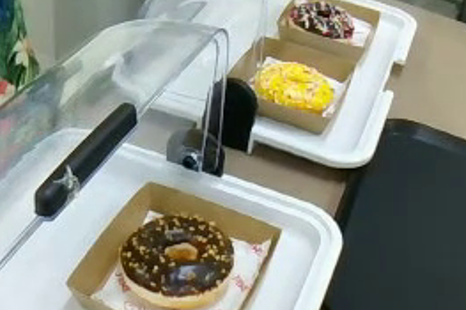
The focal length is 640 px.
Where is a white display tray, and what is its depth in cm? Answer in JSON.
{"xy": [344, 146], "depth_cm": 69.3}
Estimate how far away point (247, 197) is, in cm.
59.3
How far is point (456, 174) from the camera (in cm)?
69.0
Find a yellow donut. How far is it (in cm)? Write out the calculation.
Location: (293, 84)
Endpoints: (258, 76), (334, 95)
Apparent size = sqrt((334 - 258)^2 + (95 - 76)^2) = 78 px
Physical size ≈ 9.1 cm
Distance from the camera = focal length * physical size / apparent size = 640 * 9.1 / 78 = 74.7 cm
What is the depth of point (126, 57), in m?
0.450
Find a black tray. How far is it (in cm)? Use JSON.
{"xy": [458, 264], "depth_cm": 58.2}
